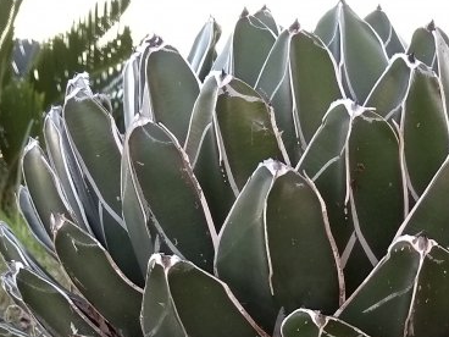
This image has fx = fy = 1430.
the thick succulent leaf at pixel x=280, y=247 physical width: 0.061 metres
